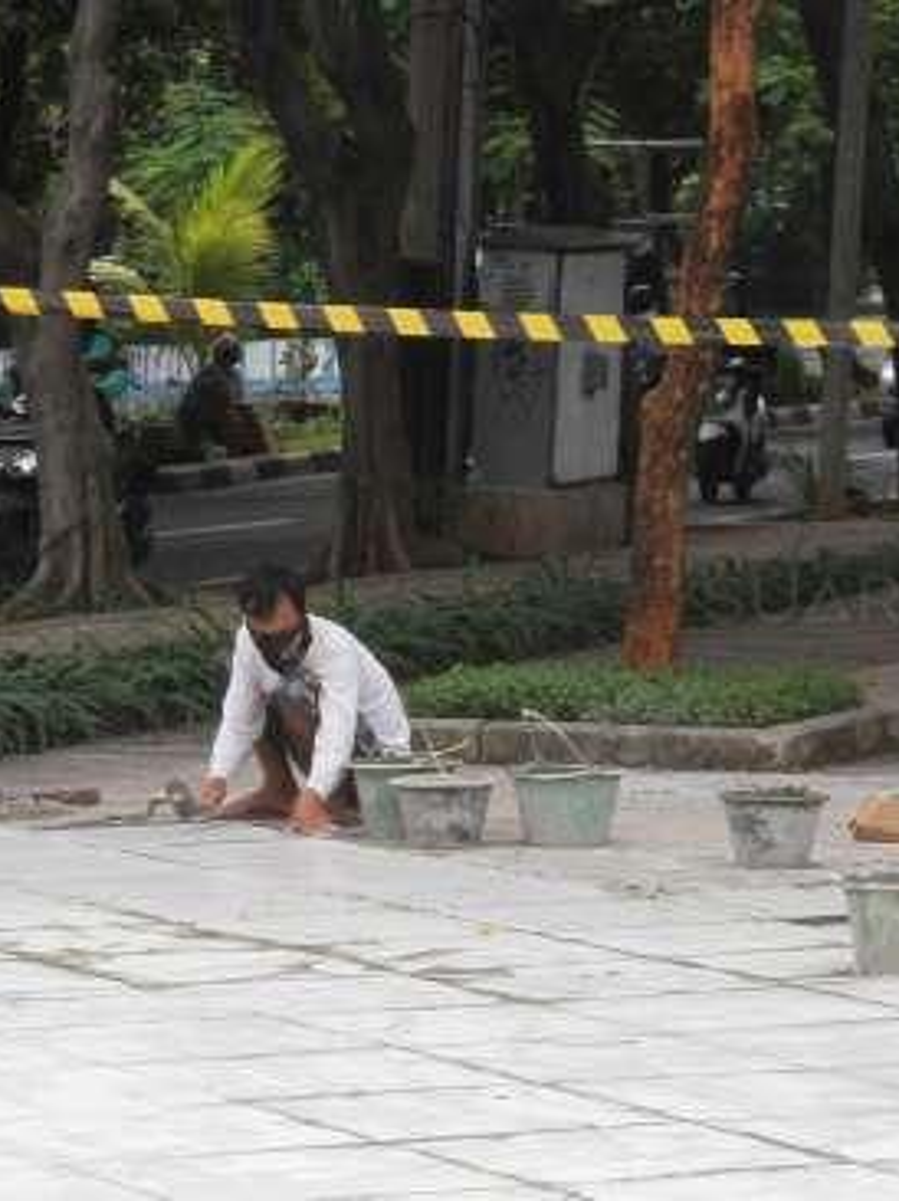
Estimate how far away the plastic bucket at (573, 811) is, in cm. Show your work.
Edge pixels: (513, 795), (620, 795)
Real size ≈ 34.7 cm
Size in the image = 620 - 513 = 107 px
Focal length ≈ 3980 px
Depth = focal length · real size / size in the image = 3980 · 34.7 / 107 = 1290.7 cm
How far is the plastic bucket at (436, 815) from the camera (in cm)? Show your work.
Edge pixels: (395, 794), (491, 794)
Real size ≈ 31.3 cm
Size in the image = 491 - 395 = 96 px
Depth = focal length · real size / size in the image = 3980 · 31.3 / 96 = 1297.6 cm
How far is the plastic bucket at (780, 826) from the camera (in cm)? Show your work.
Edge pixels: (720, 800), (827, 800)
Real size ≈ 33.4 cm
Size in the image = 827 - 720 = 107 px
Depth = focal length · real size / size in the image = 3980 · 33.4 / 107 = 1242.4 cm
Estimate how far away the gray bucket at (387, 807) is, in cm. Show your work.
Edge pixels: (394, 759), (394, 842)
Real size ≈ 27.3 cm
Size in the image = 842 - 759 = 83 px
Depth = focal length · real size / size in the image = 3980 · 27.3 / 83 = 1309.1 cm
